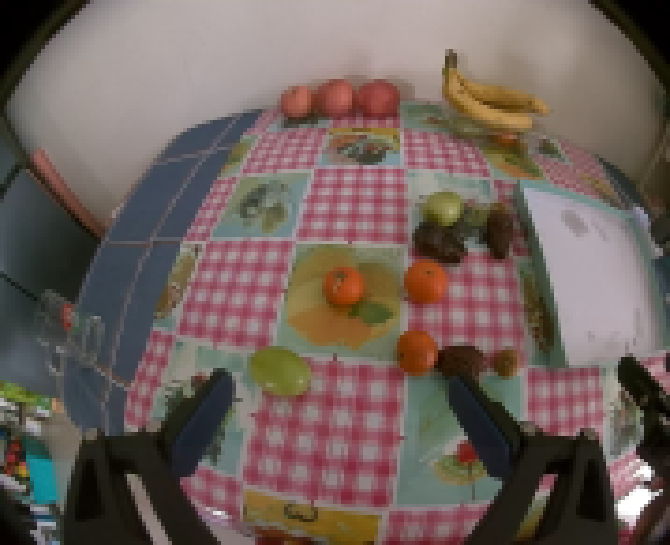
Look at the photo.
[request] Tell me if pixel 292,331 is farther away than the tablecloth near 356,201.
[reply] no
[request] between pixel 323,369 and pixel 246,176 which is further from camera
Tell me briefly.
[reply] Pixel 246,176, I'd say.
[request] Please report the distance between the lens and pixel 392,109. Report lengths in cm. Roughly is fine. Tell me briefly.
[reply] Roughly 36 cm from the viewpoint.
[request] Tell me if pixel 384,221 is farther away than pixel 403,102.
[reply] no
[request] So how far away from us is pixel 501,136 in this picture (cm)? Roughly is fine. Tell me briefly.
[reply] Around 30 cm.
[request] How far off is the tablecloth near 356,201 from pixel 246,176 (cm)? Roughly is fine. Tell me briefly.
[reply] Around 18 cm.
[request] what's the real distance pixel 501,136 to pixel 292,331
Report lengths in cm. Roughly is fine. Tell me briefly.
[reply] About 43 cm apart.
